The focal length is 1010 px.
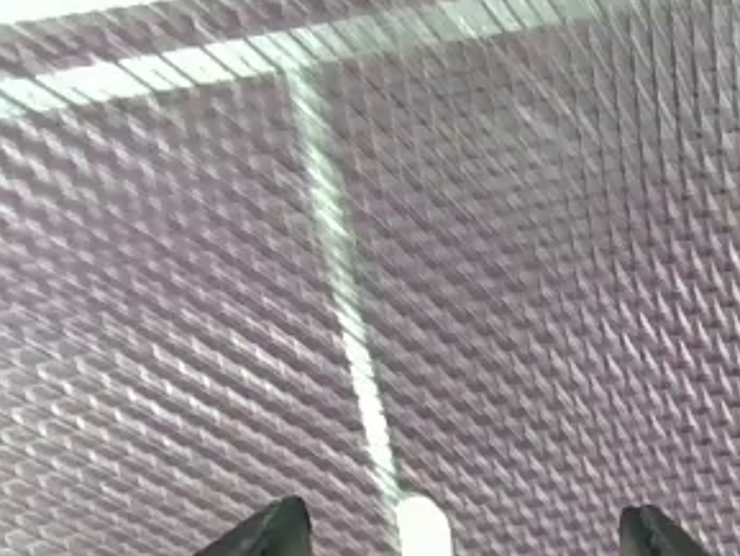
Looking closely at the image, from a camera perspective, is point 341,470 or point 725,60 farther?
point 341,470

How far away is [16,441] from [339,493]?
0.292 ft

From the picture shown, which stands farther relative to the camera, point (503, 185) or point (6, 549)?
point (6, 549)

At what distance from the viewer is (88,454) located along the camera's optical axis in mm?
286

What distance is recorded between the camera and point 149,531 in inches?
11.50

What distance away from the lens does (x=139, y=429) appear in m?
0.284

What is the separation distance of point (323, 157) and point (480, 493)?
0.104 meters

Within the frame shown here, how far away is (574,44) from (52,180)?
0.134 meters

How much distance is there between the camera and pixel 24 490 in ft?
0.949

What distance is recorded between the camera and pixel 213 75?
0.260 meters

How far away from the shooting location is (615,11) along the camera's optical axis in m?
0.252

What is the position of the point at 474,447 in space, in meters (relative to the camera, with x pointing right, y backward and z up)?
(0.030, -0.283, -0.048)

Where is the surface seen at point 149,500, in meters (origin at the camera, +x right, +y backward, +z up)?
(-0.062, -0.289, -0.063)

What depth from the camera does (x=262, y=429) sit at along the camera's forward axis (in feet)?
0.929

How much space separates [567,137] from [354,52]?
0.057m

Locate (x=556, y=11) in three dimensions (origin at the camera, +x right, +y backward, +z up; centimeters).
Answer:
(4.6, -25.3, 6.5)

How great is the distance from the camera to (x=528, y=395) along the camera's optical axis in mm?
279

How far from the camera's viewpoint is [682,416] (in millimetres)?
280

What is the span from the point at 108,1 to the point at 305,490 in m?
0.136

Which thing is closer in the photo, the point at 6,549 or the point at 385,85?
the point at 385,85
